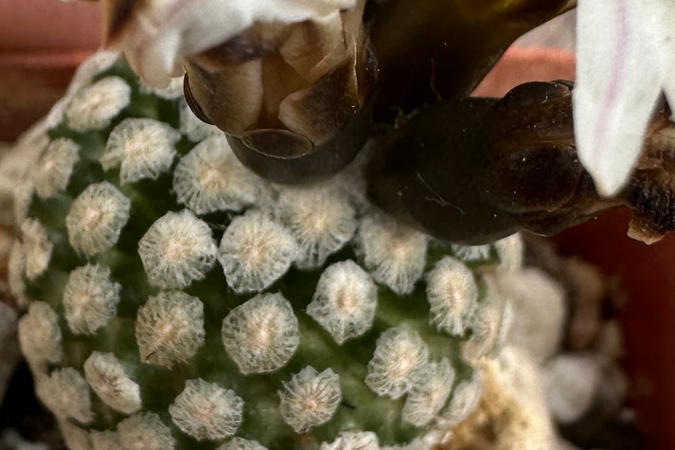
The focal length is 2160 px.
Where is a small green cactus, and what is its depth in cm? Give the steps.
Location: (232, 315)
Edge pixels: (25, 188), (433, 443)
Span in pixels = √((433 − 25)² + (443 − 188)²) = 481 px
True span ≈ 2.2 cm
Depth = focal length × true span ÷ span in pixels = 2160 × 2.2 ÷ 481 = 9.9 cm
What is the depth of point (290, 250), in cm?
9.5
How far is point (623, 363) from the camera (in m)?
0.123
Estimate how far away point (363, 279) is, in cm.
9.6
